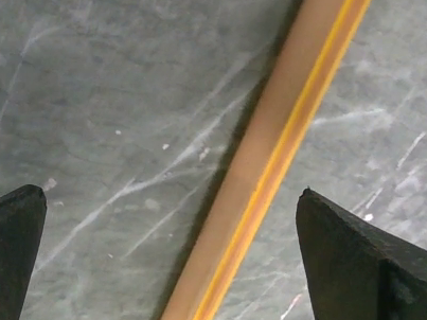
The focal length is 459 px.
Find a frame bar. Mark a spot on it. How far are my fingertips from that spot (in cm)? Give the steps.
Where the fingertips would meet: at (167, 197), depth ≈ 14.9 cm
Frame bar: at (290, 131), depth ≈ 19.5 cm
Ahead = object depth − fingertip depth = 19.5 − 14.9 = 4.6 cm
Right of the fingertips ≈ 5.1 cm
Down from the fingertips ≈ -2.3 cm
Straight-line distance = √(ahead² + right² + down²) = √(4.6² + 5.1² + (-2.3)²) = 7.2 cm
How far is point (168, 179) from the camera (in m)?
0.201
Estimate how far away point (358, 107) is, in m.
0.236
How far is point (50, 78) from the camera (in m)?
0.157
